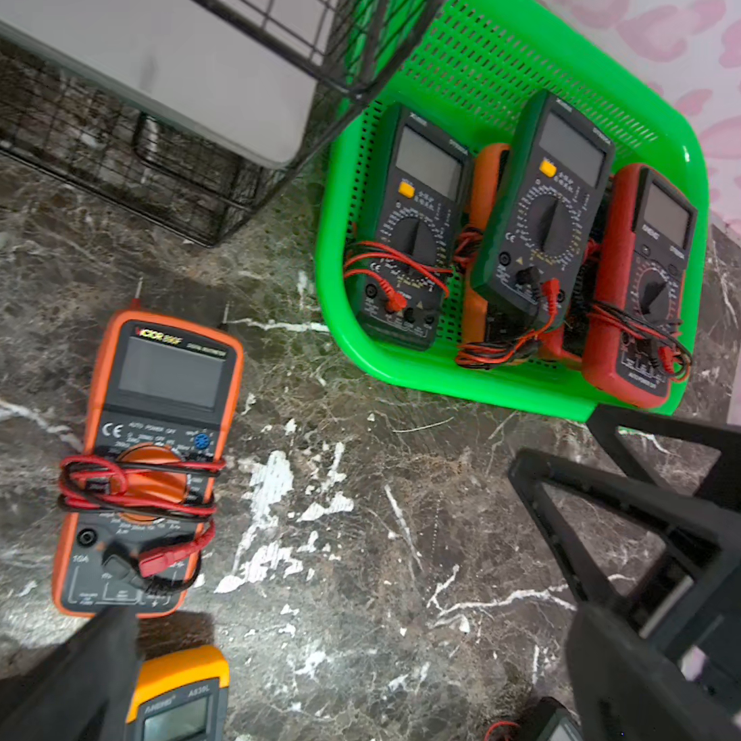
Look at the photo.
[request] Counting items across the picture from one side, which side, right or left, should you count from for the red multimeter @ (631, 359) to be counted after the orange multimeter @ (135, 499)?
[reply] left
[request] If the bright green perforated plastic basket @ (500, 48) were pushed a little toward the right edge of the frame, would it get farther from the centre?
[reply] yes
[request] Once the image is turned upside down by a half-turn rotation, is the red multimeter @ (631, 359) on the left or right of the orange multimeter @ (135, 499)?
[reply] left
[request] A rope from the camera is just long enough to reach the orange multimeter @ (135, 499). Would it reach the red multimeter @ (631, 359) too?
[reply] no
